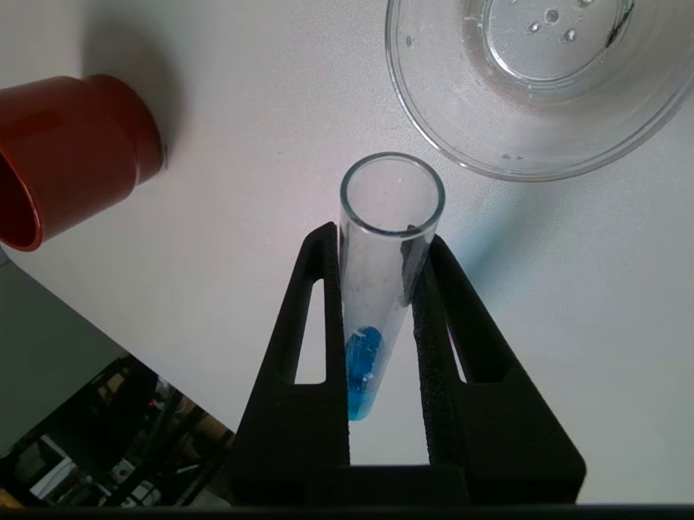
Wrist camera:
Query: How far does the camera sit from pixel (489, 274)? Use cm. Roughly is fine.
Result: 23
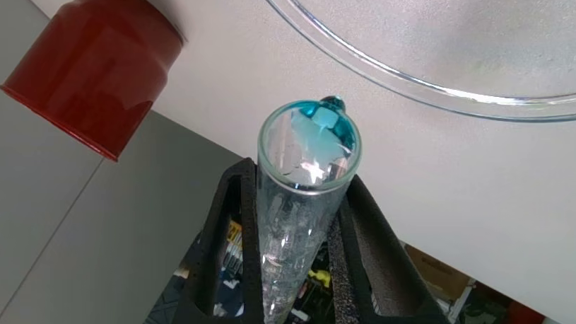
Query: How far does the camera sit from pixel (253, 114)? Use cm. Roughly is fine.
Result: 37
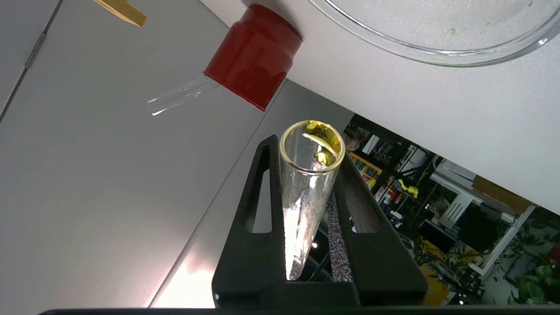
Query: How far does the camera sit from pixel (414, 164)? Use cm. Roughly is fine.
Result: 238
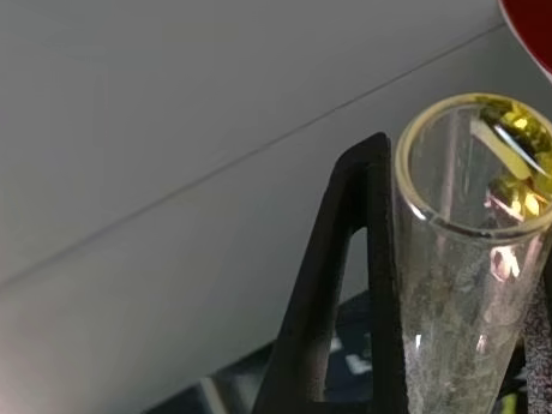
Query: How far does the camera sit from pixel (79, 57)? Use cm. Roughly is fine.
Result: 50
